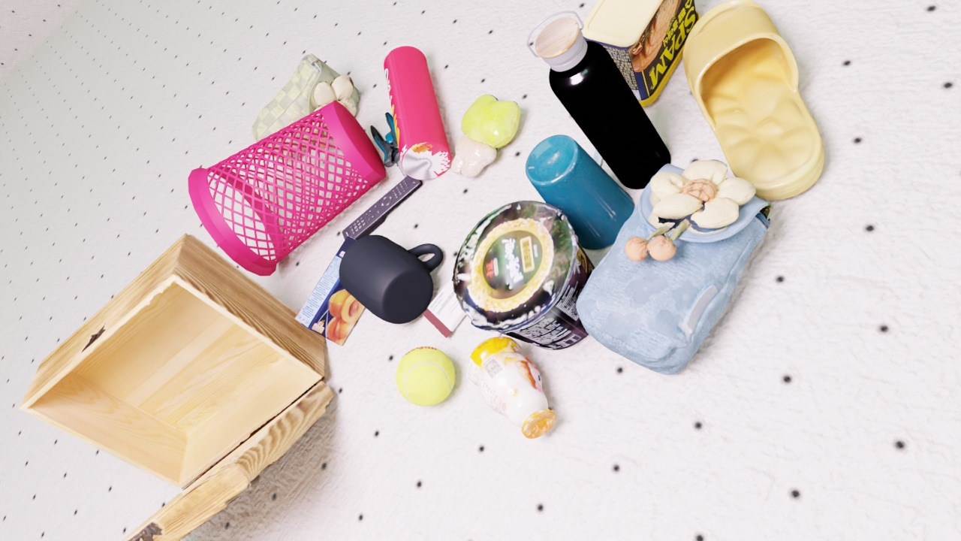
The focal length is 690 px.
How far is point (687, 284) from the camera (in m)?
0.557
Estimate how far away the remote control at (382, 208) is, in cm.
96.3
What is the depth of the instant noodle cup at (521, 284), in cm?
69.2
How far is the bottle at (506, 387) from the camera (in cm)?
68.5
